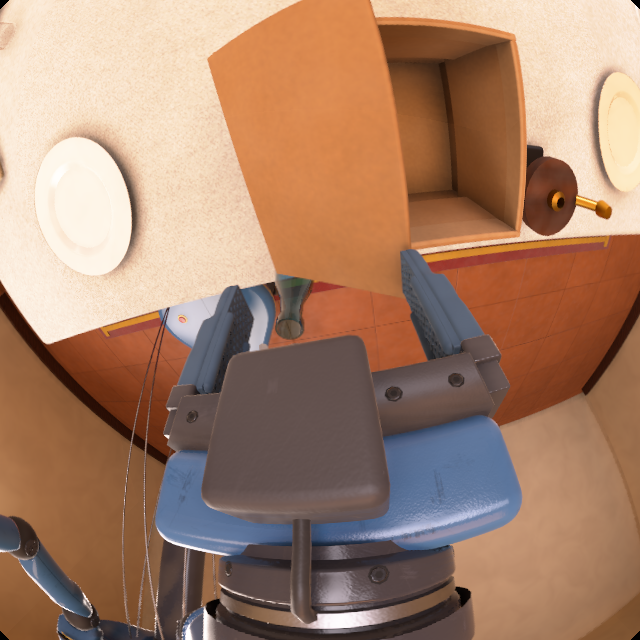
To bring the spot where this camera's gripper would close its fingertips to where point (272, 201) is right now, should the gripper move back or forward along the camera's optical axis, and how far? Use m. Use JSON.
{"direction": "forward", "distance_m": 0.019}

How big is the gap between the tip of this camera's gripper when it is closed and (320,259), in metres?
0.039

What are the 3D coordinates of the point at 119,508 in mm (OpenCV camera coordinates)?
(-2358, 2217, 1974)

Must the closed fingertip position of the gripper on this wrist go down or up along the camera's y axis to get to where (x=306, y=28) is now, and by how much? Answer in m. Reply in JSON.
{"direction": "up", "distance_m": 0.126}

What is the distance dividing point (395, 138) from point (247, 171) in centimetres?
11.1

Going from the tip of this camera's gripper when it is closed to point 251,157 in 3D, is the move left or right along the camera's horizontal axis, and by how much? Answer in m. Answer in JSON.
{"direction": "left", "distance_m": 0.048}

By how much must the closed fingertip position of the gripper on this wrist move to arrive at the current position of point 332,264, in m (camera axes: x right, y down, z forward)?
(0.008, -0.019, 0.028)

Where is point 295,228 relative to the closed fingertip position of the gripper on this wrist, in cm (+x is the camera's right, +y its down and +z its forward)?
(-1.8, -4.5, 2.4)

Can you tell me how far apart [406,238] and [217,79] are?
0.167m

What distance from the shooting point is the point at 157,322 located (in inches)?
56.31

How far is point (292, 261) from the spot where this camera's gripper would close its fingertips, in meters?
0.061

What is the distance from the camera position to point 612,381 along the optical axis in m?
1.823

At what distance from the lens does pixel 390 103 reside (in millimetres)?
92

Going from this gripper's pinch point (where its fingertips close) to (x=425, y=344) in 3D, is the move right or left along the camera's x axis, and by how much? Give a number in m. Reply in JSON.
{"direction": "right", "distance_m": 0.048}

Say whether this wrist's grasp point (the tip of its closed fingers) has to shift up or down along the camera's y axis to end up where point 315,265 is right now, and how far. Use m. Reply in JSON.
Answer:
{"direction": "up", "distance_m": 0.020}

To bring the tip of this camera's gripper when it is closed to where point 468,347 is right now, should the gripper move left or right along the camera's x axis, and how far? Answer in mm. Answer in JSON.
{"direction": "right", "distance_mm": 49}

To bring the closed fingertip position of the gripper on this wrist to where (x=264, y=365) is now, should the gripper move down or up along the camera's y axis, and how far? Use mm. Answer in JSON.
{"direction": "down", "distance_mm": 29}

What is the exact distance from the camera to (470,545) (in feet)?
5.726

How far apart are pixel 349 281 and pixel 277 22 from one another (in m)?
0.176

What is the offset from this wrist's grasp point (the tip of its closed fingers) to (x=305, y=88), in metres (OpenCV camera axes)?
(-0.009, -0.103, -0.052)
